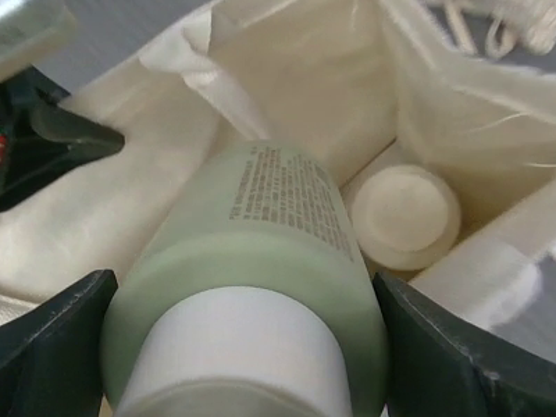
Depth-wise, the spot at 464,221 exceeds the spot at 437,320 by 24 centimeters.
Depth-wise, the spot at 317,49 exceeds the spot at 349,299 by 17 centimeters.
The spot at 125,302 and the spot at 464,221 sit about 27 centimeters from each other.
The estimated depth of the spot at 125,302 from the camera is 12 centimeters.
